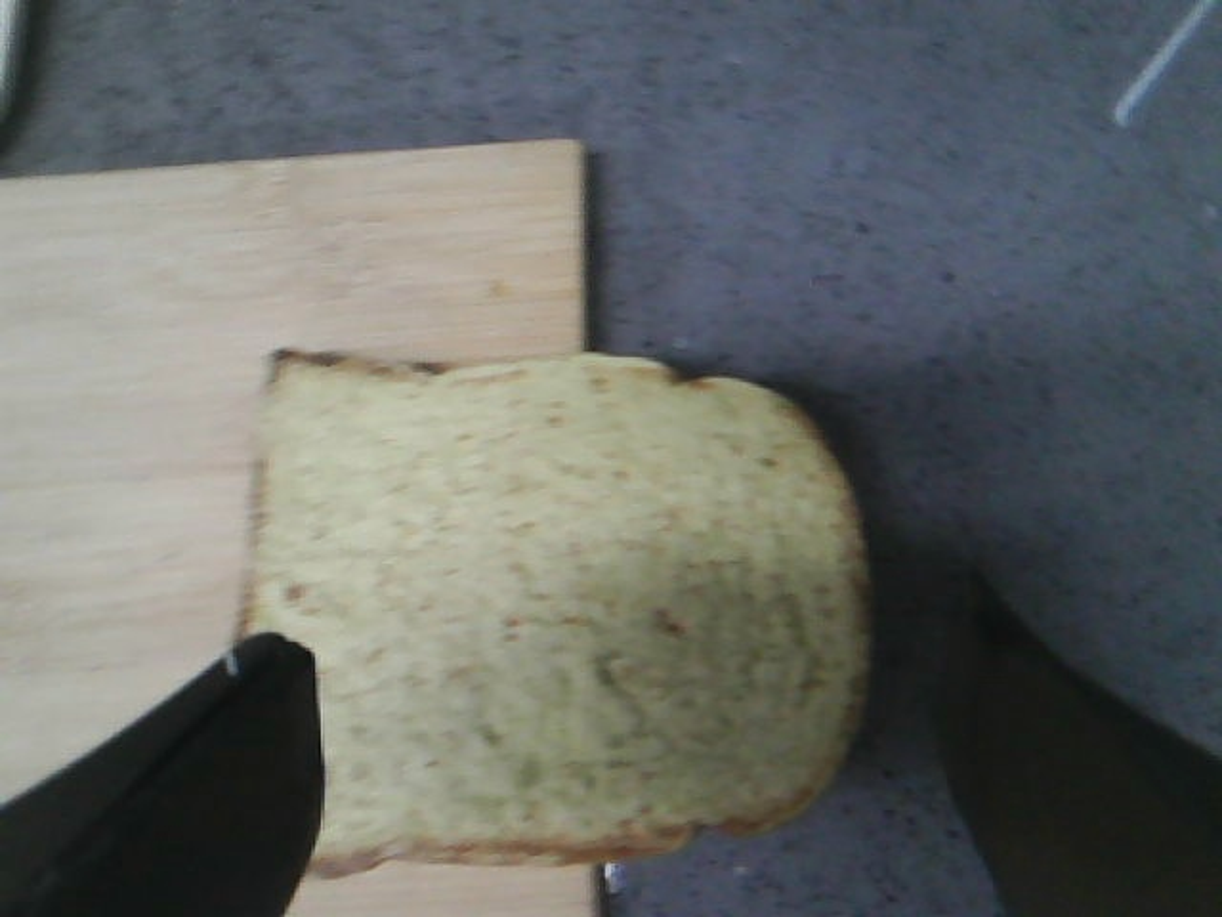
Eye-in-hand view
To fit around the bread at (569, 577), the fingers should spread 5.6 inches.
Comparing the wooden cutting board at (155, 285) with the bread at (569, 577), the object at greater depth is the wooden cutting board.
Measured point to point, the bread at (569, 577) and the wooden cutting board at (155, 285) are 5.4 inches apart.
